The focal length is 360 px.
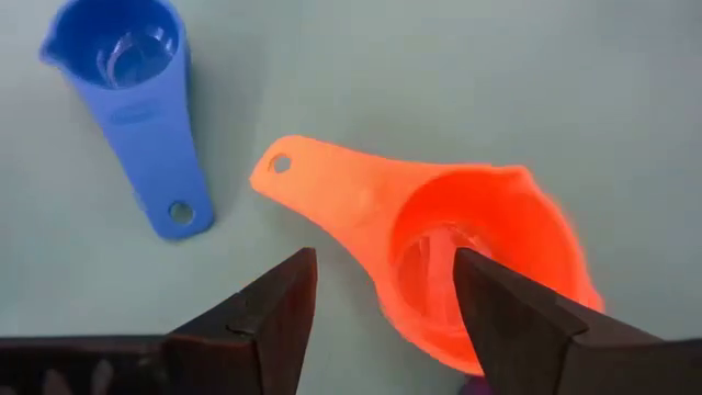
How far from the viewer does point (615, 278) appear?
183 mm

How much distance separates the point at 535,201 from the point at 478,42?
5.19 inches

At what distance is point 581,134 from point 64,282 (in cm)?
28.1

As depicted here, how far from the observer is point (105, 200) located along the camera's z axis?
0.170 metres

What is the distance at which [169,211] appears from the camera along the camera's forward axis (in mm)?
162

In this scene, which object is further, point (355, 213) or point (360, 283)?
point (360, 283)

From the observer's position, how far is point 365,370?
158 millimetres

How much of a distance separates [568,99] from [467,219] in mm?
119

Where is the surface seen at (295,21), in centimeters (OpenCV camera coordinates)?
(-3.6, -10.9, 21.5)

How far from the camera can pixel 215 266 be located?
0.166m

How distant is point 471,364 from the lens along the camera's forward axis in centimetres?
12.1

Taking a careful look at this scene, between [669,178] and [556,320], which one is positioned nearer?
[556,320]

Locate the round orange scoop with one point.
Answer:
[428, 203]

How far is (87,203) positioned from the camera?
0.554ft

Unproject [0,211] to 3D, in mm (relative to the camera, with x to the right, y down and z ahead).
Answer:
(-164, 5, 164)

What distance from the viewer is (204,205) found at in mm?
166

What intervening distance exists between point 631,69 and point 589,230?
124 millimetres

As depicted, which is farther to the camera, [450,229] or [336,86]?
[336,86]
